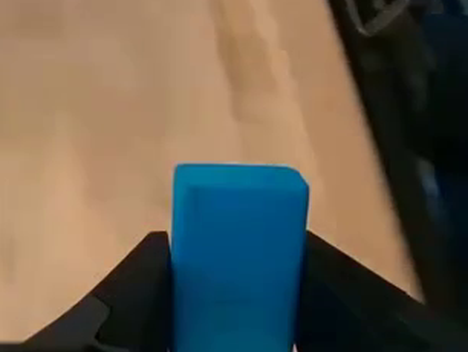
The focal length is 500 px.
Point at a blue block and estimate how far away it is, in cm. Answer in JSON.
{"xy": [239, 293], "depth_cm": 8.7}
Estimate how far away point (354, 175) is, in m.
0.305
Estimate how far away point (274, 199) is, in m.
0.084
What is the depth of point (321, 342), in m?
0.085
